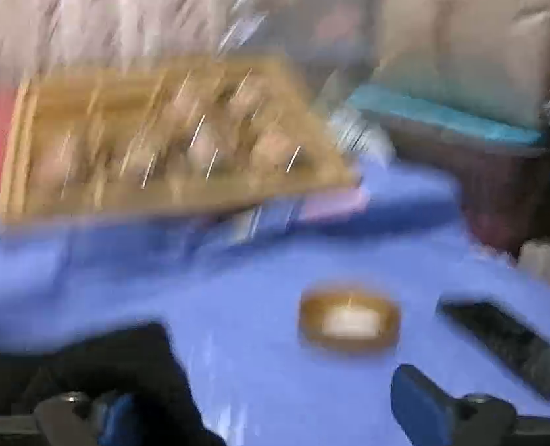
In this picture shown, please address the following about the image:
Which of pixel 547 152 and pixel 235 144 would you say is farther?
pixel 235 144

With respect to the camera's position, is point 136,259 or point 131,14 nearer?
point 136,259

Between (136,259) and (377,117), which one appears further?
(377,117)

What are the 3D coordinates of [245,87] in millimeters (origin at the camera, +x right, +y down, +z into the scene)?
(-44, -206, 725)

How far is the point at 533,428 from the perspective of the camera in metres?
0.078

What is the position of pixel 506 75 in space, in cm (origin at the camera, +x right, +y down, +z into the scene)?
(28.7, -18.9, 54.8)

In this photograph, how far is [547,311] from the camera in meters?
0.423

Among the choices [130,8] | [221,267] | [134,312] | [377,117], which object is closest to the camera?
[134,312]

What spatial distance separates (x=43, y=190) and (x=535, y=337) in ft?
1.720

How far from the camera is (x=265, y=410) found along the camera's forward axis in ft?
0.975

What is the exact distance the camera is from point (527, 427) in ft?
0.257

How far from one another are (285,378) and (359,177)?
31.7 cm

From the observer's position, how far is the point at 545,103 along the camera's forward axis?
1.685ft

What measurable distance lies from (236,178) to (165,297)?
18.3cm

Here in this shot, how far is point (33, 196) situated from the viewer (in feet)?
1.663

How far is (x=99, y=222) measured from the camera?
1.615 feet

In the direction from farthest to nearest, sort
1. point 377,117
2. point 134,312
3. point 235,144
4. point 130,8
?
point 130,8 → point 377,117 → point 235,144 → point 134,312

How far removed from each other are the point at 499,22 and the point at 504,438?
0.598 meters

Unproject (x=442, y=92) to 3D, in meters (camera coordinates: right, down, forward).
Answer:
(0.233, -0.185, 0.644)

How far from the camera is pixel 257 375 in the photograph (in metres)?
0.333

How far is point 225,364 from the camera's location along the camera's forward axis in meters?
0.347

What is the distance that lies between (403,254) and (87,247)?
13.41 inches

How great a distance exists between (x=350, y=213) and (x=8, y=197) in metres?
0.389
